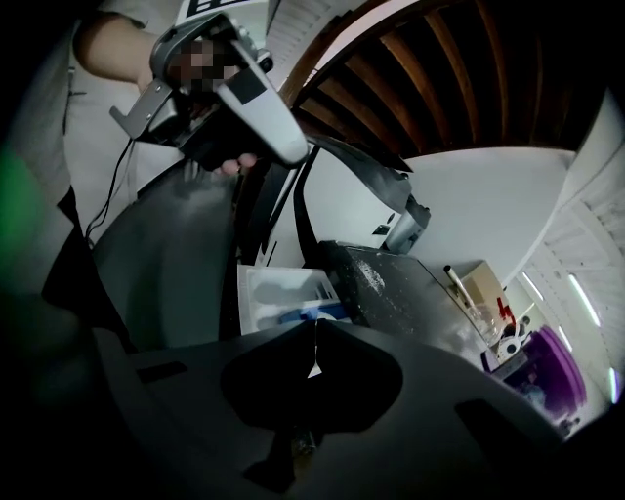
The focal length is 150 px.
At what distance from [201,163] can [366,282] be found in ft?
0.875

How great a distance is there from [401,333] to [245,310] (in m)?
0.206

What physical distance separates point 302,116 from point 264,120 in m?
1.715

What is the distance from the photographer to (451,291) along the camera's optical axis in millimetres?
576

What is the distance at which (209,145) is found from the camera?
10.3cm

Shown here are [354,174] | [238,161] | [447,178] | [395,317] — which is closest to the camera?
[238,161]

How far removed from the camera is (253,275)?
21.0 cm

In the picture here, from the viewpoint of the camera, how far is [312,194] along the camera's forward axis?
0.518 metres

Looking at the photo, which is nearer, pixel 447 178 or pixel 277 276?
pixel 277 276

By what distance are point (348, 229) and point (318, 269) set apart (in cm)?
27.7

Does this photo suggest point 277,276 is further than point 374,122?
No

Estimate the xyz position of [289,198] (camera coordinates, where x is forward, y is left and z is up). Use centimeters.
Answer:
(59.1, 11.2, 20.8)

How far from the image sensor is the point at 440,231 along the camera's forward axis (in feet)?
3.801

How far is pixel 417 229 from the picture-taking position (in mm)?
1007

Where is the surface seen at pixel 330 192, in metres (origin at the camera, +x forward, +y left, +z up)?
(0.480, -0.047, 0.189)

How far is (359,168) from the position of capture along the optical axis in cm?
42.6

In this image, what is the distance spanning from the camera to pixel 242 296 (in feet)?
0.547

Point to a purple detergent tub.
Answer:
(554, 374)

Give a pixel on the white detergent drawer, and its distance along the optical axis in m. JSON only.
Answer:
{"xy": [287, 292], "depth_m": 0.267}
